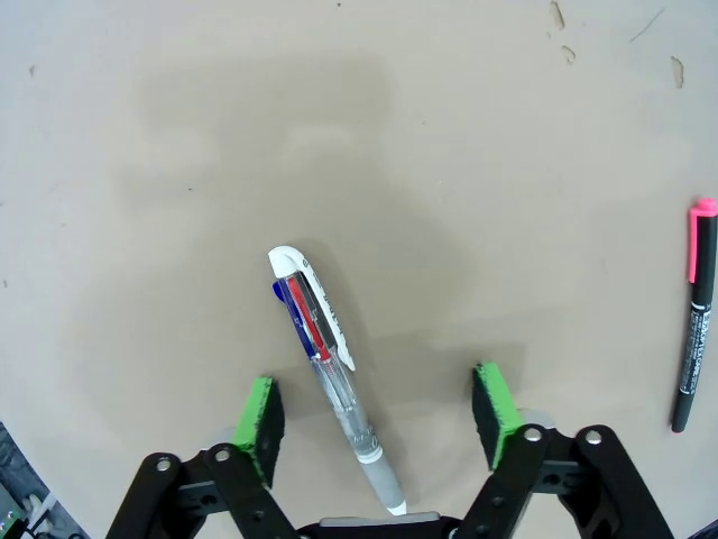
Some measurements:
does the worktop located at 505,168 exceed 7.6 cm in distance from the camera yep
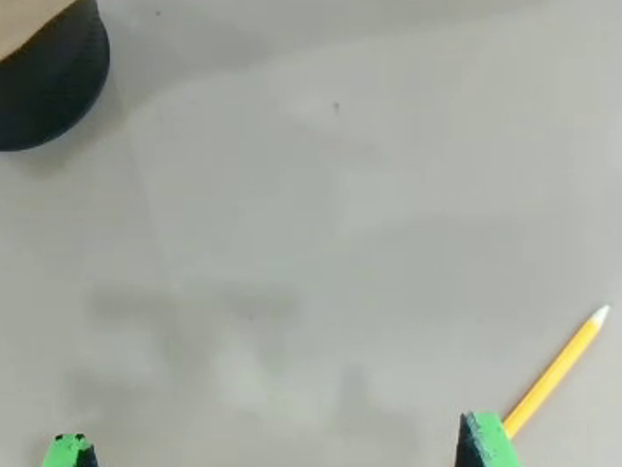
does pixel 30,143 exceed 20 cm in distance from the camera yep
